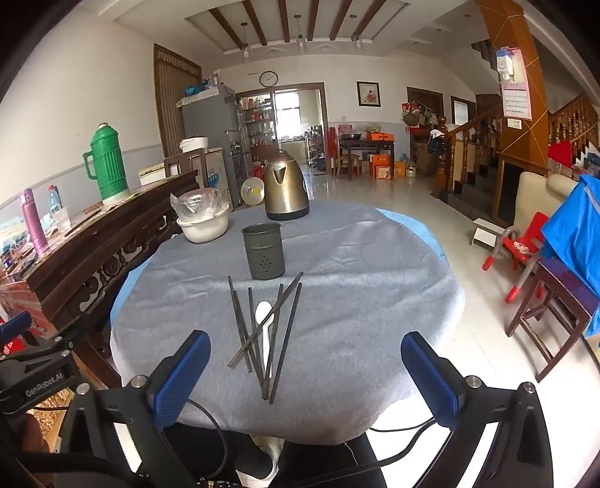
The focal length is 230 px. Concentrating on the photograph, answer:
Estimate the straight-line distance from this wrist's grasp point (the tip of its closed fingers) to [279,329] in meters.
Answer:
0.242

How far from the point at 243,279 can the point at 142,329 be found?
24.8 centimetres

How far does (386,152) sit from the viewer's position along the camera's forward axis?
3868mm

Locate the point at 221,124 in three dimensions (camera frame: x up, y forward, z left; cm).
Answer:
(184.4, 249.6, 109.0)

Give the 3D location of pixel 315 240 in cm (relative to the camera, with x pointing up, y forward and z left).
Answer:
(6.6, 61.7, -3.2)

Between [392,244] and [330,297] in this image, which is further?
[392,244]

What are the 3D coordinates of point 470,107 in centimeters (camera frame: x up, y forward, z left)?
(374.7, 341.7, -397.6)

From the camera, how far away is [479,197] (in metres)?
2.085

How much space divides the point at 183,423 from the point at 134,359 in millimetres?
162

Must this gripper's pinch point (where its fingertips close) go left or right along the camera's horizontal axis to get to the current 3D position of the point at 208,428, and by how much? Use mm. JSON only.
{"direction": "left", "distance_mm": 125}

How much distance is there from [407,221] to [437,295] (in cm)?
32.4

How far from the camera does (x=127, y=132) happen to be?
142.2cm

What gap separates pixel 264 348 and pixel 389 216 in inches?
23.20

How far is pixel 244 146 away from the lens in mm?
3499

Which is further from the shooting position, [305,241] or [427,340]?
[305,241]

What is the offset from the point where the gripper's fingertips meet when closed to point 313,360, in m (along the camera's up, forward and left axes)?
(-0.098, 0.174, -0.012)

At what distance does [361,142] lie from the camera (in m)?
3.680

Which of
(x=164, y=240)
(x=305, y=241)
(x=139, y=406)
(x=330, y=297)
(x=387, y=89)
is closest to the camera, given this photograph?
(x=139, y=406)

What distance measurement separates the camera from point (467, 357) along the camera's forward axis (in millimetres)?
821

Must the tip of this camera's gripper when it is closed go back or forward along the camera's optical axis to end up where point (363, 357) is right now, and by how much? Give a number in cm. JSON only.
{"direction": "forward", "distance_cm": 16.9}

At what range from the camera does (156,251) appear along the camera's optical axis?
718mm

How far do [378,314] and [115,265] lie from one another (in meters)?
0.704

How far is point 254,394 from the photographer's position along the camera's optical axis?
26.1cm

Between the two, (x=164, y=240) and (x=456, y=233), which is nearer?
(x=164, y=240)

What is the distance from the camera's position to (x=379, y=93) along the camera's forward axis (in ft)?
11.780

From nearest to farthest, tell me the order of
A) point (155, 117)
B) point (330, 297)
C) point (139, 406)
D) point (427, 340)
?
point (139, 406)
point (427, 340)
point (330, 297)
point (155, 117)

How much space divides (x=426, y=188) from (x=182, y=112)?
154.65 inches
